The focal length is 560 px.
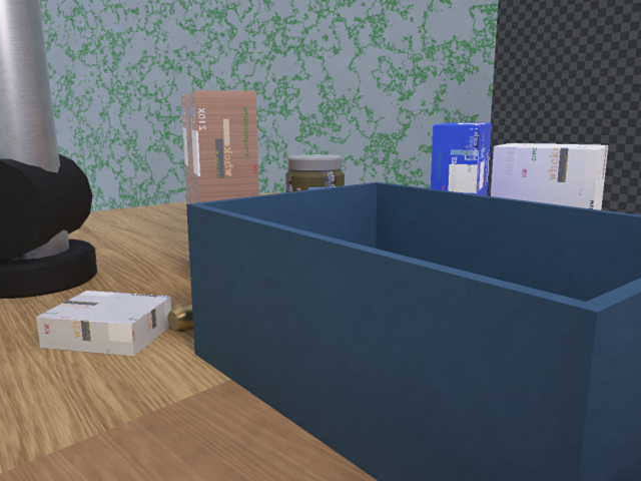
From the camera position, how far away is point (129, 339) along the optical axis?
0.434 meters

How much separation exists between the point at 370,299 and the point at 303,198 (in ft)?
0.703

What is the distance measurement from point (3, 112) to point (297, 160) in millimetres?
305

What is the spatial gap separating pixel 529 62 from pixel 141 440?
1320 mm

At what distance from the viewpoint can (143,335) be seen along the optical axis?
0.451 m

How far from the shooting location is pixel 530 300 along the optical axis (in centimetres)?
20.9

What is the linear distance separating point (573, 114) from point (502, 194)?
875mm

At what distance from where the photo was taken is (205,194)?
549 mm

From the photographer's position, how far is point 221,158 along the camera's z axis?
0.546 m

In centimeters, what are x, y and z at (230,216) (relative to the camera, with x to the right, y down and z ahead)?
(-5.9, -1.5, 36.8)

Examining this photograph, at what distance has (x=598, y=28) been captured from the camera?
1.227 metres

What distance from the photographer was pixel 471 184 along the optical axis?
0.482 metres

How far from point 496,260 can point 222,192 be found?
0.266 m

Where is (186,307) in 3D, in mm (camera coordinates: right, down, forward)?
(-116, 58, 482)

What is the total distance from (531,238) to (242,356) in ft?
0.738

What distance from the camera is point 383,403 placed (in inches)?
10.99

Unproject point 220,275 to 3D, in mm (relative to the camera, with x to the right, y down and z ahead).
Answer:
(-70, 24, 390)

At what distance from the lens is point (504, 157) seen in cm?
54.8
